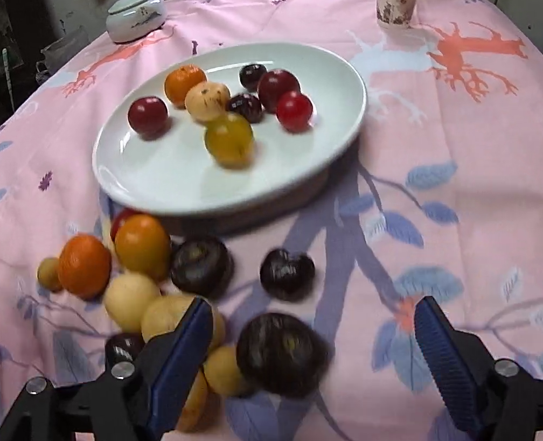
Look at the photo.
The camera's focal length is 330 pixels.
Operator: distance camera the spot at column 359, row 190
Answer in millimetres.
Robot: 235
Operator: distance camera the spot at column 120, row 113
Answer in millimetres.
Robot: 316
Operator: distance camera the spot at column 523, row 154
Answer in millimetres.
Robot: 217
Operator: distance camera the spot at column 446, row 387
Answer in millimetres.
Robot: 78
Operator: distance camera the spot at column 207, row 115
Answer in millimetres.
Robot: 294
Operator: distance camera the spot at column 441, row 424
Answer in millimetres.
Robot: 128
